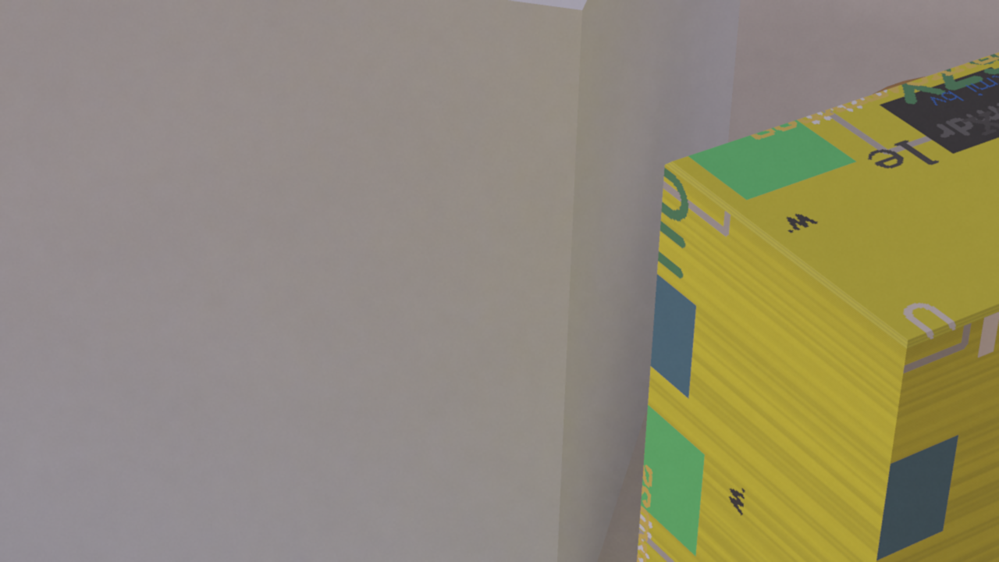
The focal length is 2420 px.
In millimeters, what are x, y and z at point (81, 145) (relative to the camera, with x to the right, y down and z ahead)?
(-106, -34, 613)

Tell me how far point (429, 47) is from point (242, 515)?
0.164 metres

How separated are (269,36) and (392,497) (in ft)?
0.459

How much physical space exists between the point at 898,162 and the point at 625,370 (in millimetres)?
342

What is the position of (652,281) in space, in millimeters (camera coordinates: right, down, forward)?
(48, 0, 759)

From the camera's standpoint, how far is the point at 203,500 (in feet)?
2.197

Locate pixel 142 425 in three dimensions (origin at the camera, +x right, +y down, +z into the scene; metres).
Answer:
(-0.098, 0.040, 0.660)

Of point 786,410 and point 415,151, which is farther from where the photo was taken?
point 415,151

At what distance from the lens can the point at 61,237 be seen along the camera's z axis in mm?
631

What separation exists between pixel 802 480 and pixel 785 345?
0.91 inches

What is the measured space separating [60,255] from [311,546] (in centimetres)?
10.8

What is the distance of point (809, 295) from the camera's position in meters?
0.365

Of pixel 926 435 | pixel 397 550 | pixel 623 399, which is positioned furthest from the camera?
pixel 623 399

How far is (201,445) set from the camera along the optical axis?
659mm

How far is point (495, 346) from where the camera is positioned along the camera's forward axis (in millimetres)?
616

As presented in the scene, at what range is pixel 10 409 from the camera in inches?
26.32

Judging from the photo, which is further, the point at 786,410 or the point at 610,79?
the point at 610,79

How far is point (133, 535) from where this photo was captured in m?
0.684

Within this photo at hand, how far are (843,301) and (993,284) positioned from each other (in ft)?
0.076

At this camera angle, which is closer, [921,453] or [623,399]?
[921,453]

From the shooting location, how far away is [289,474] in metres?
0.657

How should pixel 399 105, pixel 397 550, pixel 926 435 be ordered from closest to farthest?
pixel 926 435 → pixel 399 105 → pixel 397 550

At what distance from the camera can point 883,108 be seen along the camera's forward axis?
0.404 meters
